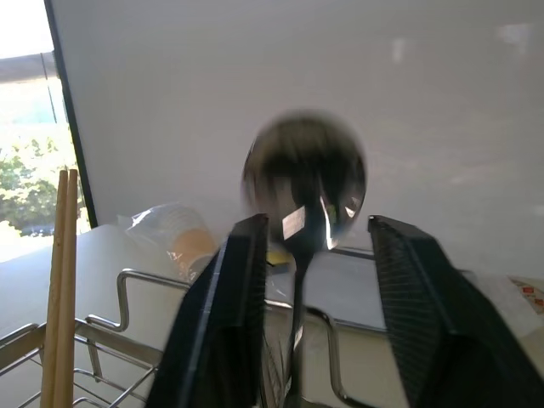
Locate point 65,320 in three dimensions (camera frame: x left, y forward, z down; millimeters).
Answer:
(116, 190, 67)

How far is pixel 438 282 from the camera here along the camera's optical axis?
66mm

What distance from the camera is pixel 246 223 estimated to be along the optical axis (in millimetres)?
92

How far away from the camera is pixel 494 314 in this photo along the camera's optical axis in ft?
0.208

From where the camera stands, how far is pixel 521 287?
40.6cm

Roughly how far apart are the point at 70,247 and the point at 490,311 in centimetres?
22.0

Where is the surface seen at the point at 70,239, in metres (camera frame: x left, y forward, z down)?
(0.125, 0.211, 0.022)

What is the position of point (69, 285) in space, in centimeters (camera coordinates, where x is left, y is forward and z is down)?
(11.9, 19.8, 4.9)

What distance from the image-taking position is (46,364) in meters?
0.181

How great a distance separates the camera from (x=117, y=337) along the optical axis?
0.629 feet

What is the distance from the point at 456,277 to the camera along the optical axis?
0.068 metres

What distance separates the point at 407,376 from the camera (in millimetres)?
74

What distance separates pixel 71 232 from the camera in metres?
0.213

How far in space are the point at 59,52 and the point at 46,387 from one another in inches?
37.98
